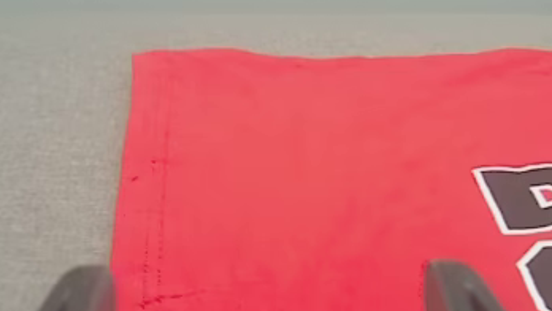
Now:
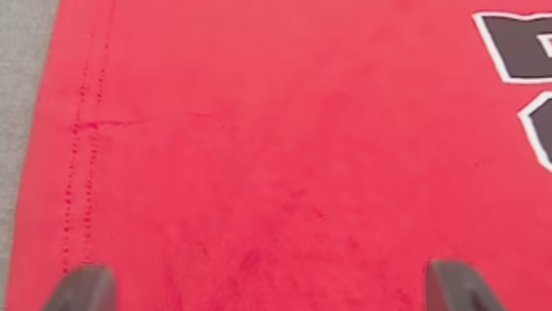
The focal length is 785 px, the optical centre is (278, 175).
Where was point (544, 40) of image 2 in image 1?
[536, 191]
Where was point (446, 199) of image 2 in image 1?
out of view
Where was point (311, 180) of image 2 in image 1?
out of view
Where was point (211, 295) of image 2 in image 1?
out of view
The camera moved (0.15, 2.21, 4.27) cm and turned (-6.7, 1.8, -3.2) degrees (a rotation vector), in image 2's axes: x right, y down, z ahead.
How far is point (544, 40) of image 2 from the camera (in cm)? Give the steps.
Match in image 1: (536, 191)
Lens distortion: small
With the camera's turn undone = (536, 191) rotated by (6.7, -1.8, 3.2) degrees = (511, 113)
Shift in y = 113 - 40 = 73 px
Pixels from centre = 113 - 175 = -62 px
Depth = (focal length · move down - pixels from centre · move ahead) / shift = (785 · 2.21 - (-62) · 4.27) / 73 = (1734.85 - (-264.74)) / 73 = 1999.59 / 73 = 27.4 cm
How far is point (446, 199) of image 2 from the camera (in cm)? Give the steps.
Match in image 1: out of view, so can't triangulate
Depth by eye ≈ 20.7 cm
